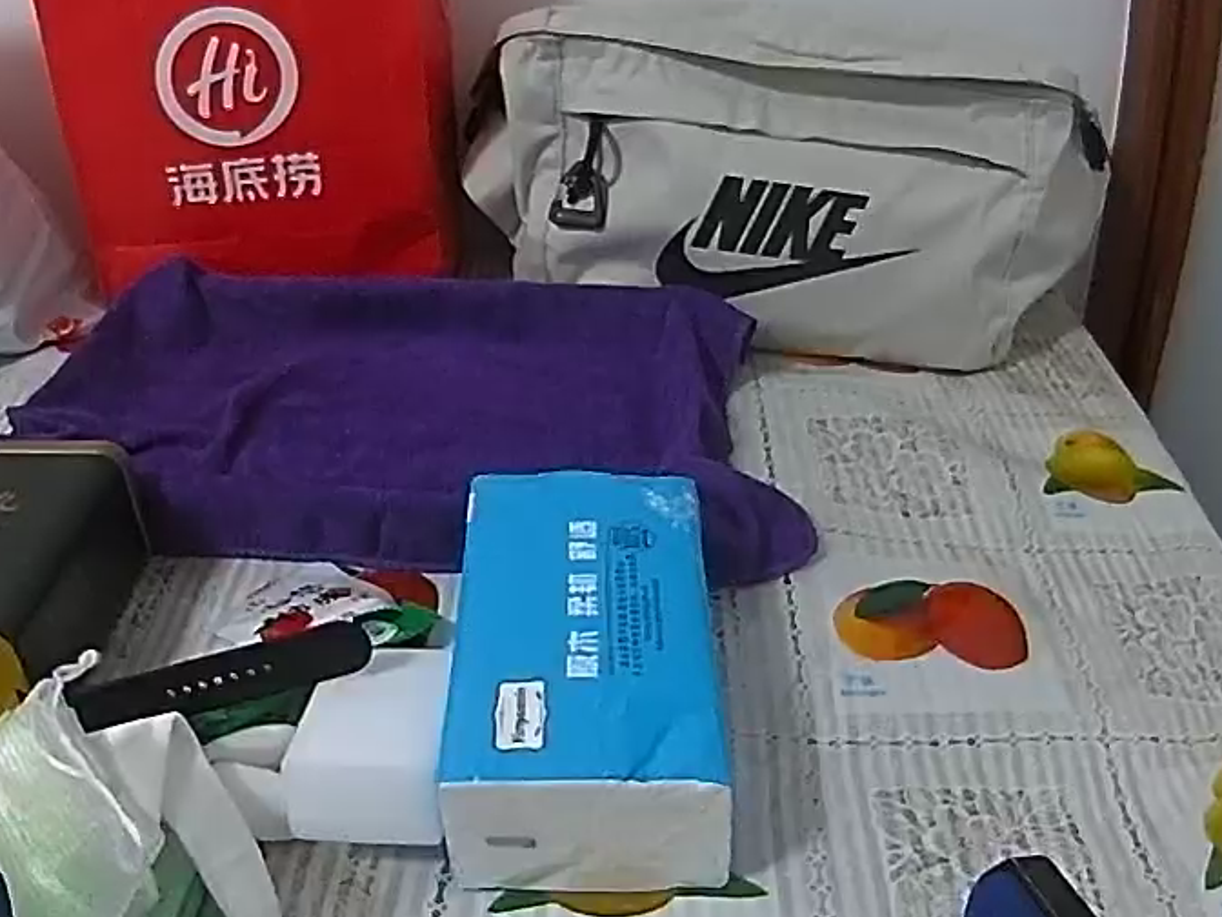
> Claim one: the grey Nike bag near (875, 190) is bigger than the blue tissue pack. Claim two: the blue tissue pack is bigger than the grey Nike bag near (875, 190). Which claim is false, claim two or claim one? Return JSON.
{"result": "claim two"}
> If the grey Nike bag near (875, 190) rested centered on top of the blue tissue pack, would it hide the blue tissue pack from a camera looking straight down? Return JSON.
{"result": "yes"}
